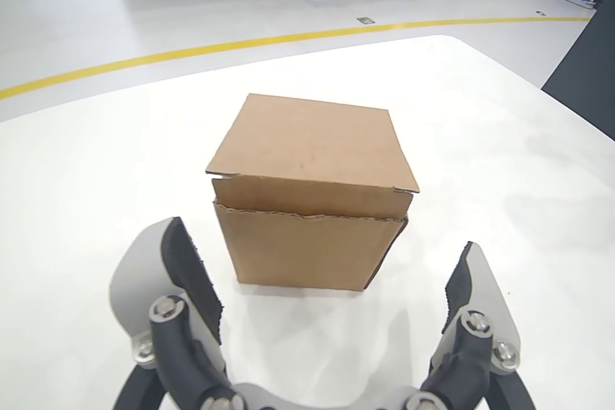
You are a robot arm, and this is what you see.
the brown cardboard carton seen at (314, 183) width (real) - 80mm
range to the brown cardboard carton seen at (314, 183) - 108mm
